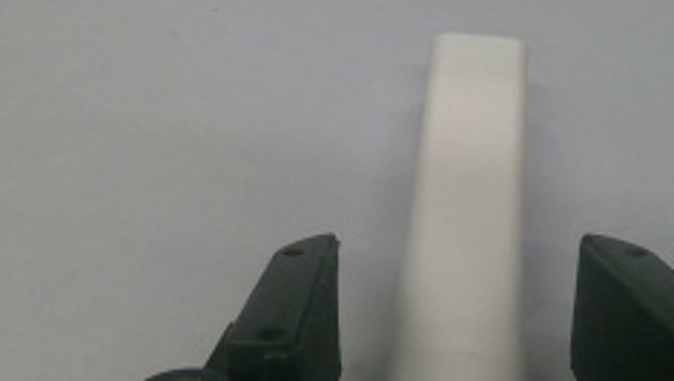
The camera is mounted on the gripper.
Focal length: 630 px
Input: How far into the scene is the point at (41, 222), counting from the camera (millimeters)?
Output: 132 millimeters.
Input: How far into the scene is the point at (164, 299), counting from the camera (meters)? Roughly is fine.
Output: 0.12 meters.
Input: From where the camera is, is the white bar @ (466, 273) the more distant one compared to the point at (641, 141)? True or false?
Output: False.
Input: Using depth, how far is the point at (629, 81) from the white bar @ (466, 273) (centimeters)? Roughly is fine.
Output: 7 centimeters.
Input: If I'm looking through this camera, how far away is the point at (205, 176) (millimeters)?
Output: 135 millimeters.
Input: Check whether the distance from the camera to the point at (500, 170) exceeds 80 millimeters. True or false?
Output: True.
